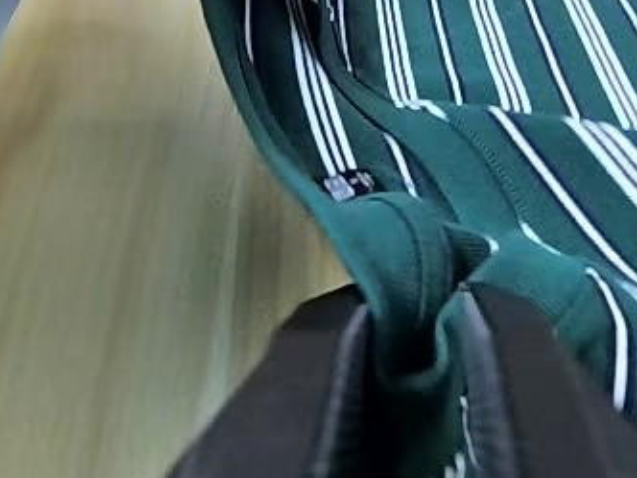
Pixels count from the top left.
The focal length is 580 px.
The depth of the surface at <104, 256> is 176 millimeters.
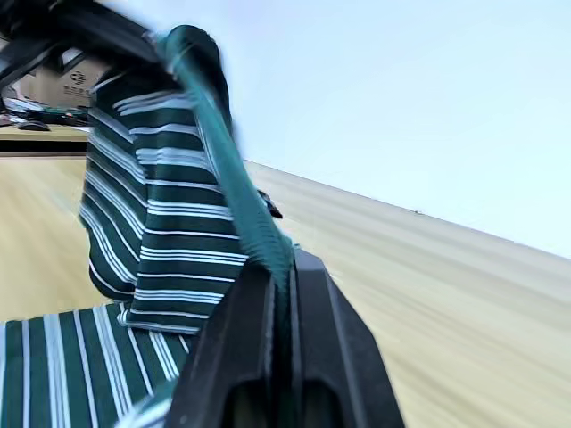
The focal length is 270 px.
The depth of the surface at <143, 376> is 198 millimeters.
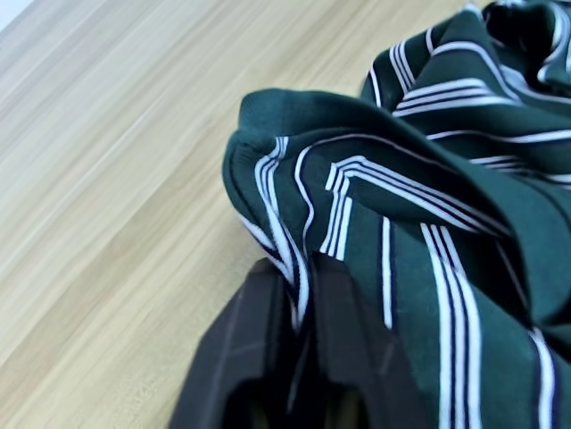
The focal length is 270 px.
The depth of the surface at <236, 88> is 199 millimeters.
